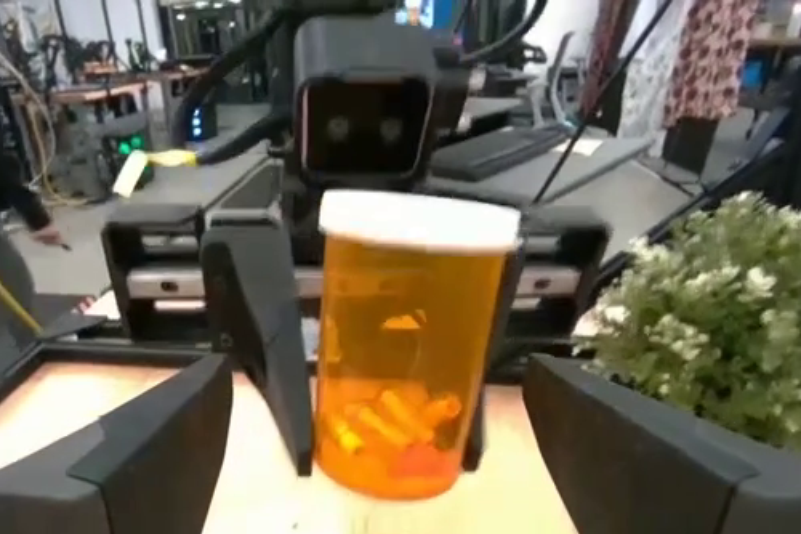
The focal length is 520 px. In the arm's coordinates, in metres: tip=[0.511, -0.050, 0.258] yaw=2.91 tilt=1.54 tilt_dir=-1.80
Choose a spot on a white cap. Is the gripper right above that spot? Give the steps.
White cap: at (399, 218)
Spot straight below the gripper: (375, 397)
Gap right in the image ≈ 0.005 m
Gap up in the image ≈ 0.007 m
Image right, in the arm's axes = (cos(yaw), sin(yaw)) = (cos(2.91), sin(2.91)) = (-0.973, 0.230)
Image up, in the arm's axes = (-sin(yaw), cos(yaw)) = (-0.230, -0.973)
Move = gap right × image right + gap up × image up = 0.005 × (-0.973, 0.230) + 0.007 × (-0.230, -0.973) = (-0.006, -0.006) m
Goal = tip + move = (0.511, -0.050) + (-0.006, -0.006) = (0.505, -0.056) m
Distance to move = √((-0.006)² + (-0.006)²) = 0.008 m
Lined up (within 0.02 m)? 0.008 < 0.02, so yes
